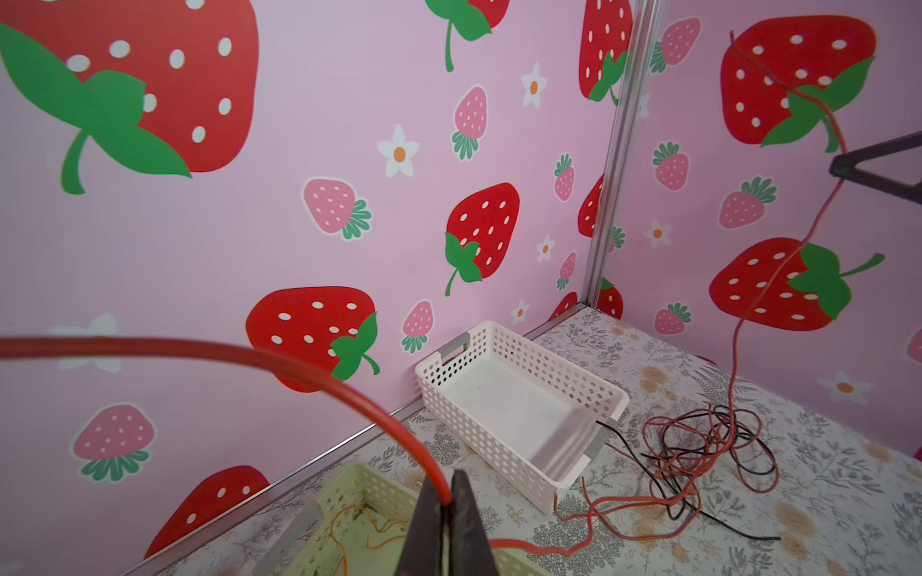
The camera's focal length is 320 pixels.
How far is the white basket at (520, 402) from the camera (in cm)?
56.0
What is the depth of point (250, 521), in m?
0.45
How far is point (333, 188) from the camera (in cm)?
41.1
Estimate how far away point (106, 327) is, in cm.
32.5
